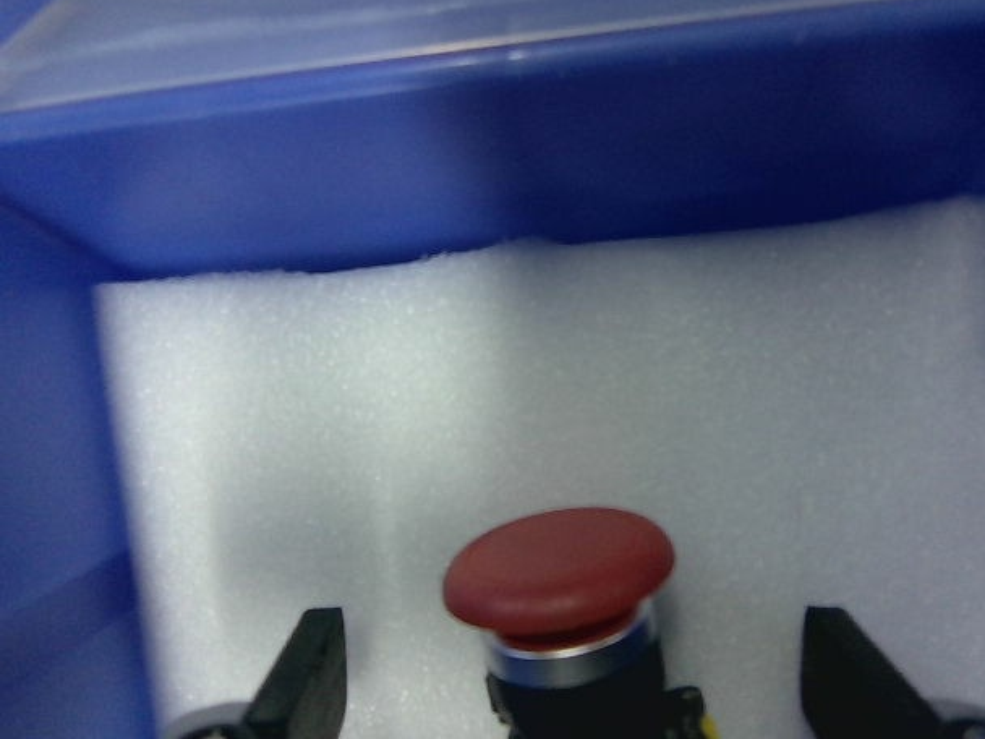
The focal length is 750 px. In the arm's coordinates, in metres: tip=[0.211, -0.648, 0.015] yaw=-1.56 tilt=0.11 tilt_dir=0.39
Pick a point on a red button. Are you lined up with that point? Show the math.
Red button: at (561, 564)
Going straight down, the gripper lands at: (581, 622)
Error right in the image ≈ -0.004 m
Error up in the image ≈ 0.025 m
Image right, in the arm's axes = (cos(yaw), sin(yaw)) = (cos(-1.56), sin(-1.56)) = (0.011, -1.000)
Image up, in the arm's axes = (-sin(yaw), cos(yaw)) = (1.000, 0.011)
Move = error right * image right + error up * image up = -0.004 * (0.011, -1.000) + 0.025 * (1.000, 0.011) = (0.025, 0.004) m
Target = tip + move = (0.211, -0.648) + (0.025, 0.004) = (0.236, -0.644) m
Length of the move = sqrt(0.025^2 + 0.004^2) = 0.025 m
Lined up (within 0.02 m)? 0.025 >= 0.02, so no
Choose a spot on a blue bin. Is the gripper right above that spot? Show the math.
Blue bin: at (485, 138)
Going straight down, the gripper lands at: (581, 622)
Error right in the image ≈ -0.014 m
Error up in the image ≈ 0.091 m
Image right, in the arm's axes = (cos(yaw), sin(yaw)) = (cos(-1.56), sin(-1.56)) = (0.011, -1.000)
Image up, in the arm's axes = (-sin(yaw), cos(yaw)) = (1.000, 0.011)
Move = error right * image right + error up * image up = -0.014 * (0.011, -1.000) + 0.091 * (1.000, 0.011) = (0.091, 0.015) m
Target = tip + move = (0.211, -0.648) + (0.091, 0.015) = (0.302, -0.633) m
Length of the move = sqrt(0.091^2 + 0.015^2) = 0.092 m
Lined up (within 0.02 m)? 0.092 >= 0.02, so no
